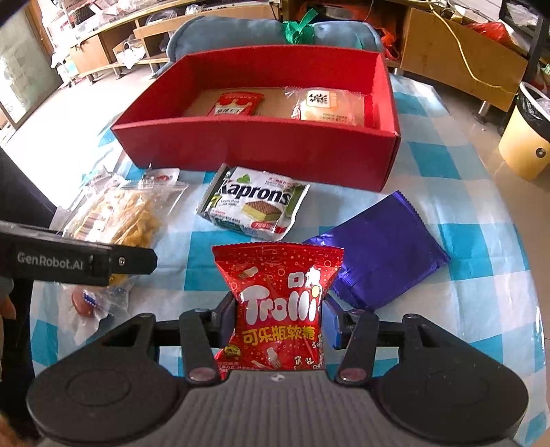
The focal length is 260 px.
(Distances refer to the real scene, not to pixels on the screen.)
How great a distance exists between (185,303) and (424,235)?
205mm

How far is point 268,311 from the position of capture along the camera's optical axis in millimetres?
133

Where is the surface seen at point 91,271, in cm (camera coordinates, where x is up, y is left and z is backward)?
(-1.6, 9.0, -9.9)

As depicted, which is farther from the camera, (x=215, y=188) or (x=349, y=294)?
(x=215, y=188)

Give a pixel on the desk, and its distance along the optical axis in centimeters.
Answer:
(474, 275), 17.7 centimeters

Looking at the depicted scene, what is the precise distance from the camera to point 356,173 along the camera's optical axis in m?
0.209

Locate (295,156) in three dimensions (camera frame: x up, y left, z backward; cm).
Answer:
(7.0, -1.5, -21.0)

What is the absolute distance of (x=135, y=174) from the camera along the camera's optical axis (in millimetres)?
270

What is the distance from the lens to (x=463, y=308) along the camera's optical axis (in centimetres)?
16.6

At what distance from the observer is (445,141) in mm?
249

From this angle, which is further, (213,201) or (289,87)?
(289,87)

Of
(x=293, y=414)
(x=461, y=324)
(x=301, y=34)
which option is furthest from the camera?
(x=301, y=34)

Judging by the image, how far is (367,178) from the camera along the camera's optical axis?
0.210m

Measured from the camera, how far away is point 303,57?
274mm

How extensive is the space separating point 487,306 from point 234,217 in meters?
0.235

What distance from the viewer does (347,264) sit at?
17.9 cm

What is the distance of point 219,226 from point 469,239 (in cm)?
23.2

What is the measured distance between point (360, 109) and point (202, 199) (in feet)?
0.728
